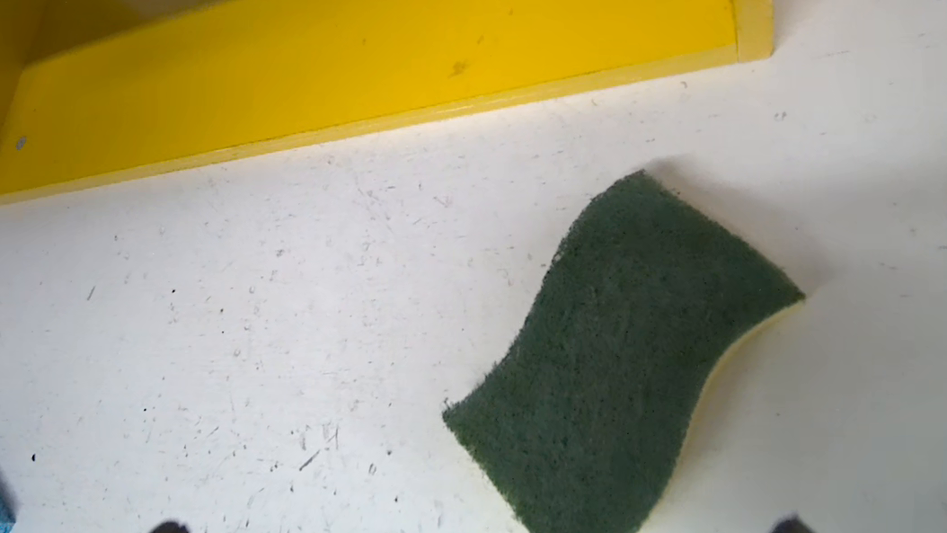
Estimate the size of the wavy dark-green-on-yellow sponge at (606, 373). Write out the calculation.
True span ≈ 11.0 cm
Endpoints: (512, 507), (715, 222)
Span in the image = √((715 - 512)² + (507 - 222)²) = 350 px
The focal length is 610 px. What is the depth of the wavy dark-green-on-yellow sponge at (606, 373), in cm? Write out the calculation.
Distance = focal length × true span / span in the image = 610 × 11.0 / 350 = 19.2 cm
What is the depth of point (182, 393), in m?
0.298
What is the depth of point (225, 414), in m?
0.283
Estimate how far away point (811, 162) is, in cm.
21.6
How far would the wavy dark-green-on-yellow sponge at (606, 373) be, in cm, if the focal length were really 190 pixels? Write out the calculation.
Distance = focal length × true span / span in the image = 190 × 11.0 / 350 = 6.0 cm
